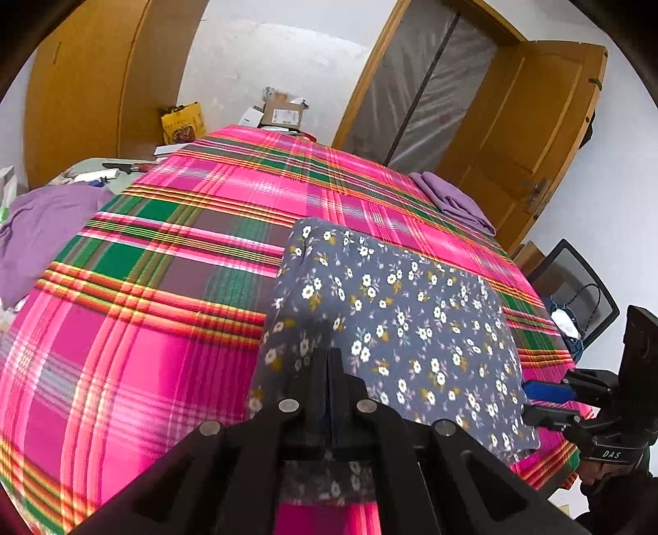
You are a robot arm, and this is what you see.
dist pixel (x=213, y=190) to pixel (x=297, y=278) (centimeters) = 18
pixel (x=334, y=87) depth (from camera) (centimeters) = 103
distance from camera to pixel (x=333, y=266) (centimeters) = 16
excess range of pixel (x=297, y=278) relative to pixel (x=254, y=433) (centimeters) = 9
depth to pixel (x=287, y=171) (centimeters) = 36
